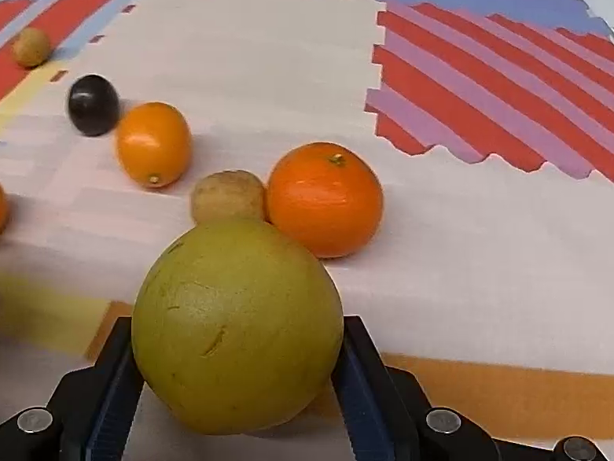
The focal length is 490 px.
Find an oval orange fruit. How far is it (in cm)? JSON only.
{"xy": [324, 197], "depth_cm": 15.1}
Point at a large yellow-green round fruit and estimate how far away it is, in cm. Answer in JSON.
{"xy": [237, 329], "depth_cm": 8.7}
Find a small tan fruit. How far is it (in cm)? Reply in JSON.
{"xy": [228, 193], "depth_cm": 16.5}
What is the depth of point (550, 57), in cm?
25.8
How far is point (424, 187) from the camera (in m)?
0.190
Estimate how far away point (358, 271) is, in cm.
16.5
